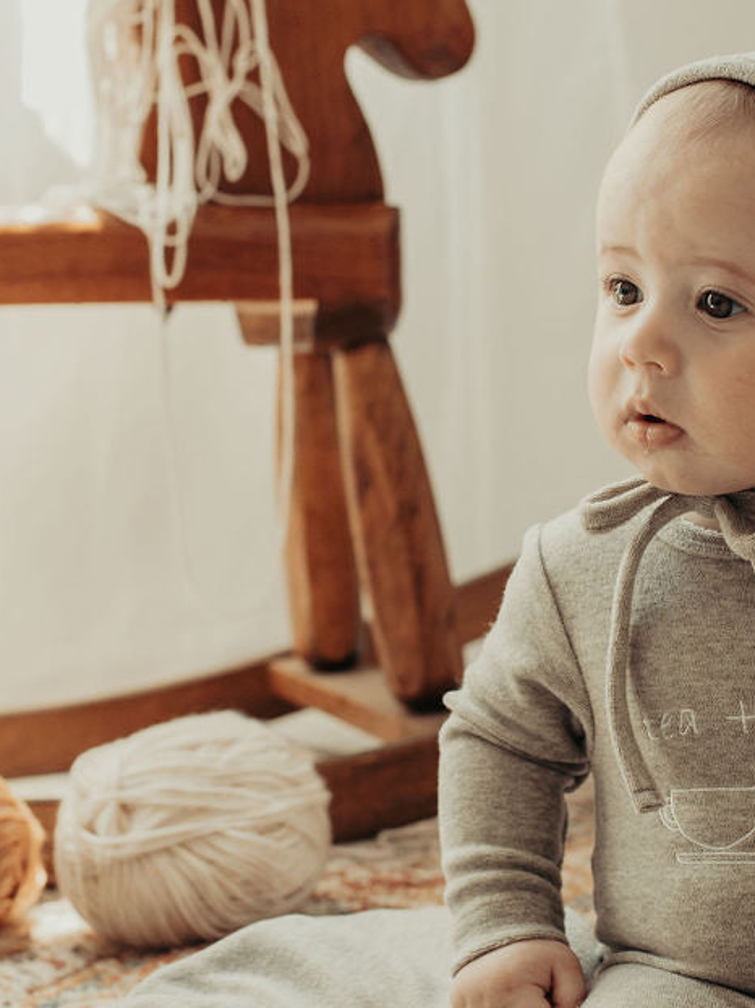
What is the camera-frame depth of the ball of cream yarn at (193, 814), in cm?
127.8
